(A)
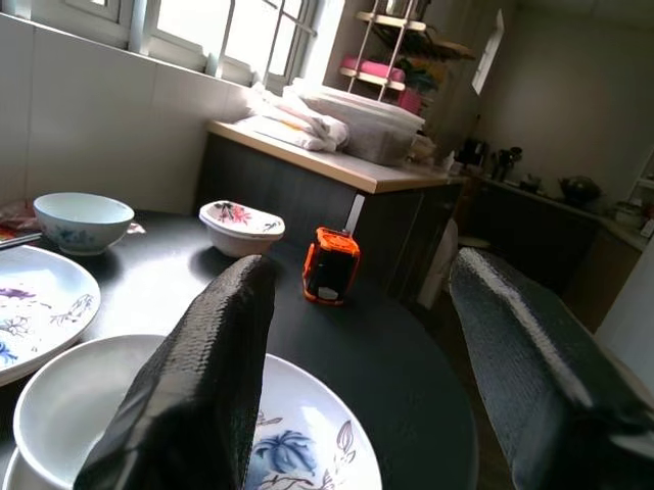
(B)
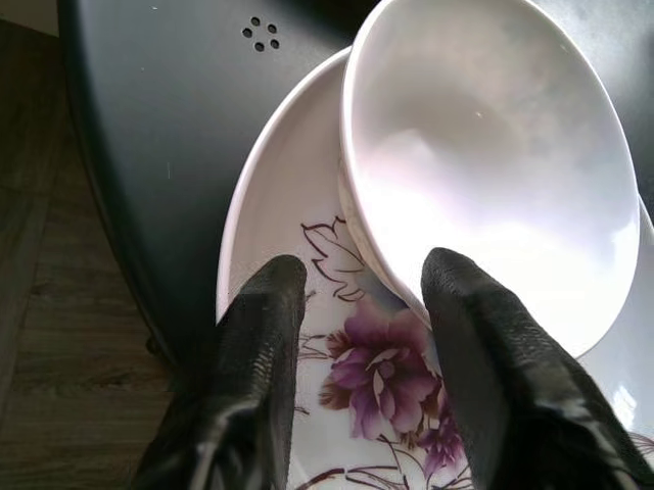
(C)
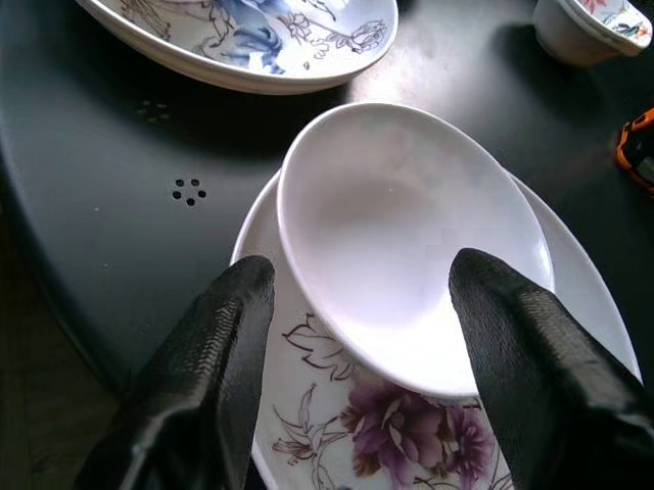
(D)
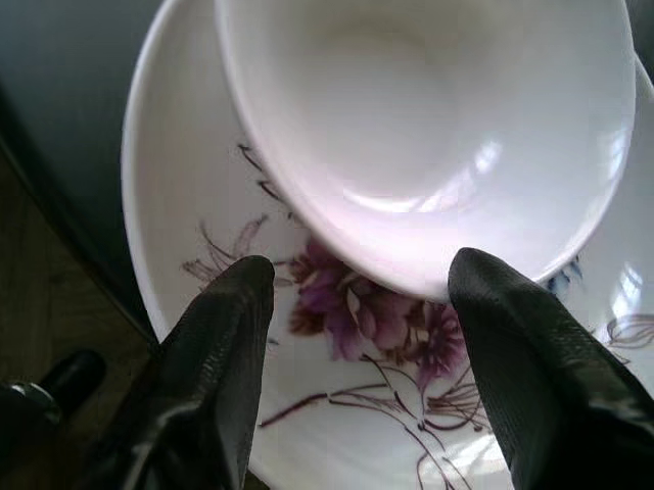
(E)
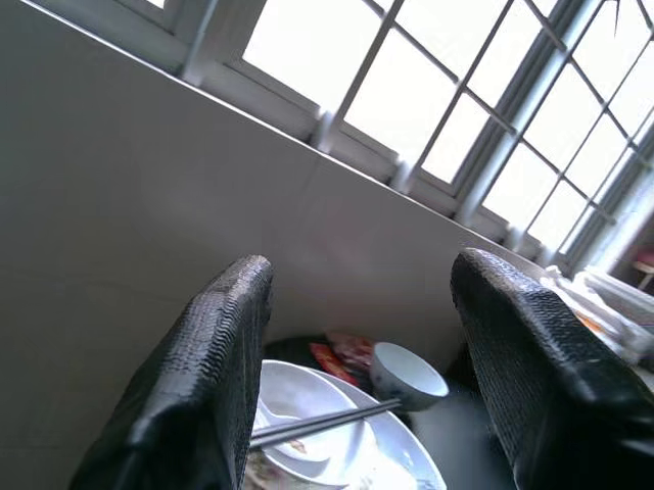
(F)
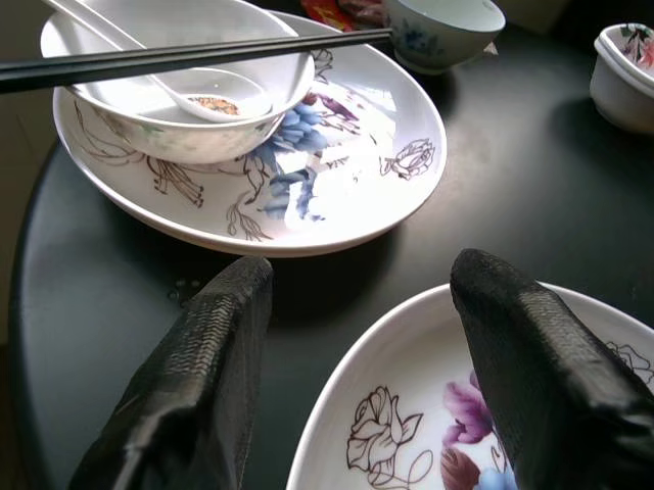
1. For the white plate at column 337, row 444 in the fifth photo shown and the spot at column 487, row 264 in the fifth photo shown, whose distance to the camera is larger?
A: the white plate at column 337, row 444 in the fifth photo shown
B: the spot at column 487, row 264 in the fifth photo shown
A
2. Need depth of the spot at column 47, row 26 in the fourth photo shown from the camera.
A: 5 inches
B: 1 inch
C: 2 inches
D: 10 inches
A
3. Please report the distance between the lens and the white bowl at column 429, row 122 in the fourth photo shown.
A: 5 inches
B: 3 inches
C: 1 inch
A
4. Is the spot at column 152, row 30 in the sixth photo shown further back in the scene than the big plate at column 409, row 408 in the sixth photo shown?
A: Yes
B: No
A
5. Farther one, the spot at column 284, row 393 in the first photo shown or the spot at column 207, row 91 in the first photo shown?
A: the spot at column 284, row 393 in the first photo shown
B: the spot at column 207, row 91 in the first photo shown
B
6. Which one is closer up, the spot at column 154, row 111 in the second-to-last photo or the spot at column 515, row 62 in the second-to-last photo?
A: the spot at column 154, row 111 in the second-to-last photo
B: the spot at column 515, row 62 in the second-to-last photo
A
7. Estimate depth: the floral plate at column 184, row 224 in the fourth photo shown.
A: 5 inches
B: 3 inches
A
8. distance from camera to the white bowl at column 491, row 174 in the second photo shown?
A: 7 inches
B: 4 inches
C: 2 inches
A
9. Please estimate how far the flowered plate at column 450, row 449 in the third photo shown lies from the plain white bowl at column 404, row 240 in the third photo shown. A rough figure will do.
4 inches
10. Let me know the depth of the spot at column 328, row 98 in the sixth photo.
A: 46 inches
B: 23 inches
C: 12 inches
C
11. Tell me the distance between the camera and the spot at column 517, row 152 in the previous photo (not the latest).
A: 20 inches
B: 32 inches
B
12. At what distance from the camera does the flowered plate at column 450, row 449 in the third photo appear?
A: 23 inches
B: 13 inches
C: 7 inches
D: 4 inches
C
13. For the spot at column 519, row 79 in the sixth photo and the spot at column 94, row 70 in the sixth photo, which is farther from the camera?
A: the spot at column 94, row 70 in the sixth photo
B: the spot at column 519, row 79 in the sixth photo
B
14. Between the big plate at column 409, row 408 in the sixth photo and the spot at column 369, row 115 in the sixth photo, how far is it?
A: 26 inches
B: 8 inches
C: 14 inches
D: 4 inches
B
